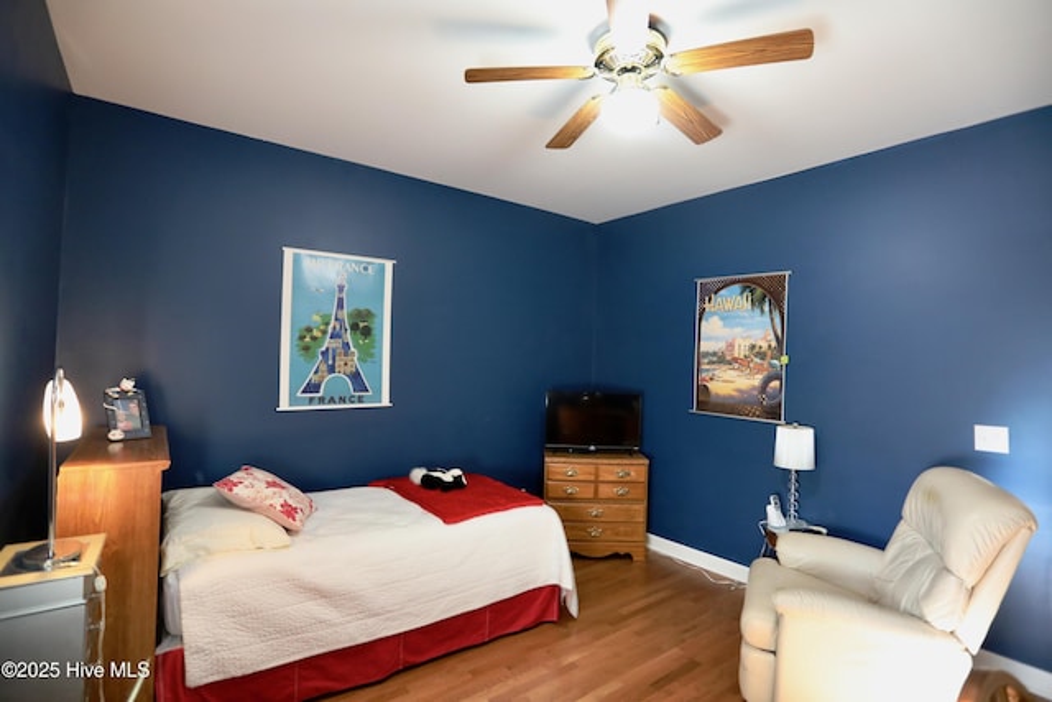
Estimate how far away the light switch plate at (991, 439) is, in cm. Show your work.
Opposite edges: (973, 439), (1009, 439)
Actual size ≈ 17.3 cm
Apparent size = 1009 - 973 = 36 px
Focal length ≈ 490 px
Distance from the camera = focal length * actual size / apparent size = 490 * 17.3 / 36 = 235.5 cm
